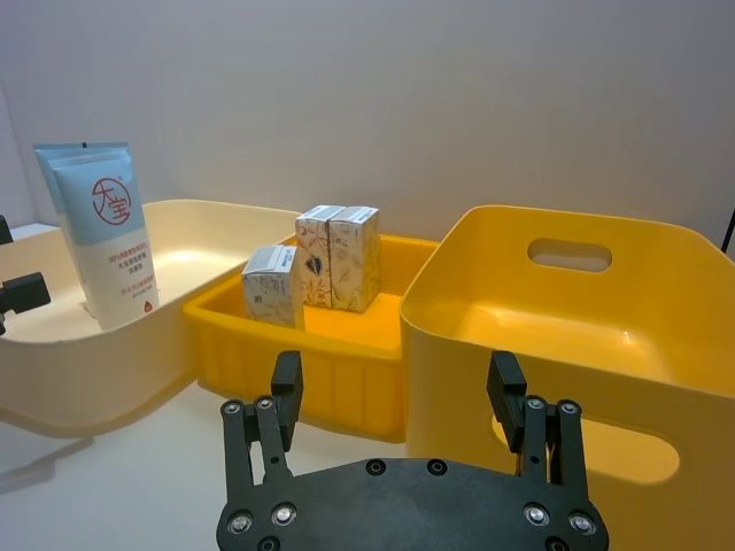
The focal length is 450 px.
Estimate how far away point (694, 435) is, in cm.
19.0
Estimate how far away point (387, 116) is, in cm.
48.8
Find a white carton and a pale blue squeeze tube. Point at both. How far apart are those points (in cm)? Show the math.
White carton: pixel (353, 229), depth: about 43.7 cm
Pale blue squeeze tube: pixel (95, 180), depth: about 34.3 cm
Offset across the image: about 19.6 cm
Depth offset = 43.7 - 34.3 = 9.4 cm
Straight-line distance = sqrt(offset across the image^2 + depth offset^2) = sqrt(19.6^2 + 9.4^2) = 21.7 cm
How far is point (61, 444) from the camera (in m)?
0.30
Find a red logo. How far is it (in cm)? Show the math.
Location: (110, 198)
Edges: (111, 178), (111, 224)
Size in the image = 224 - 178 = 46 px
True size: about 3.7 cm
Depth = focal length * true size / size in the image = 450 * 3.7 / 46 = 36.2 cm
